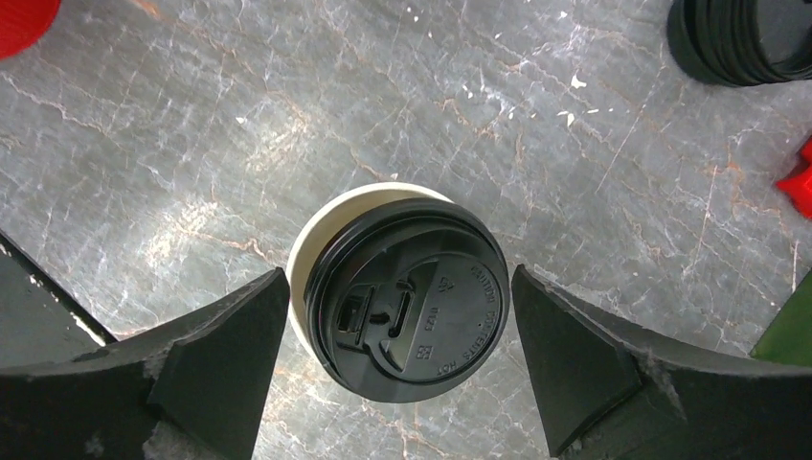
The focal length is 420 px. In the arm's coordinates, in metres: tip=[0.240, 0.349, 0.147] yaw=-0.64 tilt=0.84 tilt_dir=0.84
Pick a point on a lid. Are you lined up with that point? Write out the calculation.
Lid: pixel (407, 299)
Going straight down, the gripper lands at: (398, 276)
Offset right in the image ≈ 0.004 m
Offset up in the image ≈ -0.010 m
Image right, in the arm's axes = (cos(yaw), sin(yaw)) = (cos(-0.64), sin(-0.64)) = (0.802, -0.597)
Image up, in the arm's axes = (-sin(yaw), cos(yaw)) = (0.597, 0.802)
Move = offset right × image right + offset up × image up = 0.004 × (0.802, -0.597) + (-0.010) × (0.597, 0.802) = (-0.003, -0.010) m
New position = tip + move = (0.240, 0.349) + (-0.003, -0.010) = (0.237, 0.339) m
Distance to move = √((-0.003)² + (-0.010)²) = 0.010 m
Lined up (within 0.02 m)? 0.010 < 0.02, so yes
